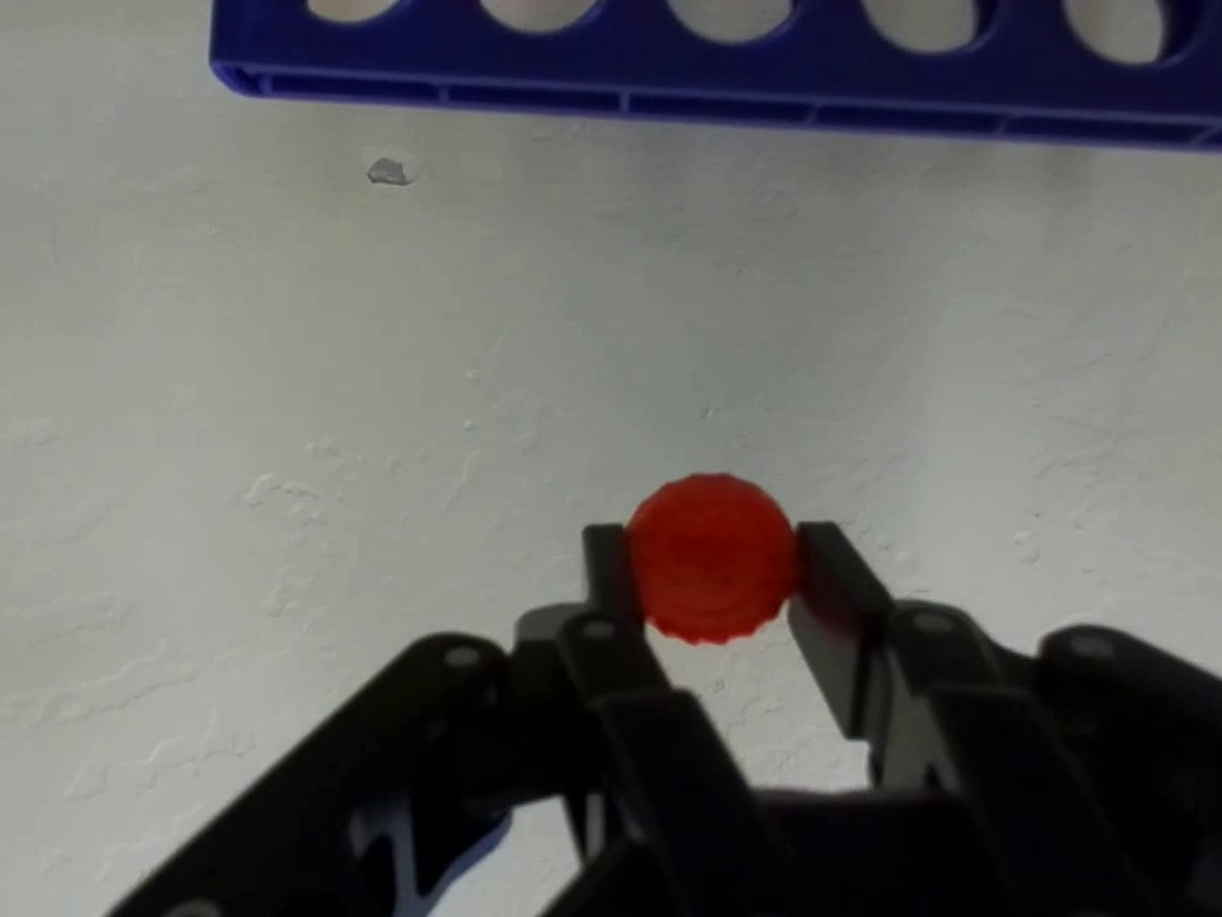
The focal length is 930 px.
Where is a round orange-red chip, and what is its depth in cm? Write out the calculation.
Location: (709, 530)
Edge pixels: (692, 477), (735, 636)
Size in pixels = sqrt((735 - 692)^2 + (636 - 477)^2) = 165 px
True size: about 2.8 cm
Depth = focal length * true size / size in pixels = 930 * 2.8 / 165 = 15.8 cm
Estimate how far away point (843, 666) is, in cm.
14.2
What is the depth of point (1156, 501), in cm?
34.0
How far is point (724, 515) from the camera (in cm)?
15.7
